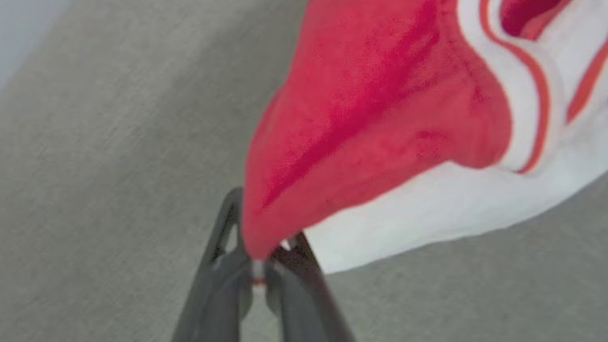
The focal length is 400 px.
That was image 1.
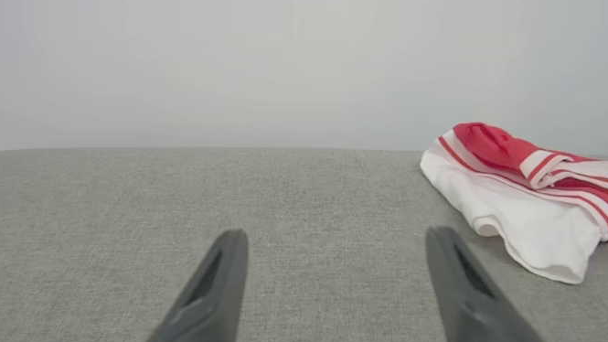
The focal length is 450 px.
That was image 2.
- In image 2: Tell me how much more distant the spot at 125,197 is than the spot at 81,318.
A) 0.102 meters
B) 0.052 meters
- A
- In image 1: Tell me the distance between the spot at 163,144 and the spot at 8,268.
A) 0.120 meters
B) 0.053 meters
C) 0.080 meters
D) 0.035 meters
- A
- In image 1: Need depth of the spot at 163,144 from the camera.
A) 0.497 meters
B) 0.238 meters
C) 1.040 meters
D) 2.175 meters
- B
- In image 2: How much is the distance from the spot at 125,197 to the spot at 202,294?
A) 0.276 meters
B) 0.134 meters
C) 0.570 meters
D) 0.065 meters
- A
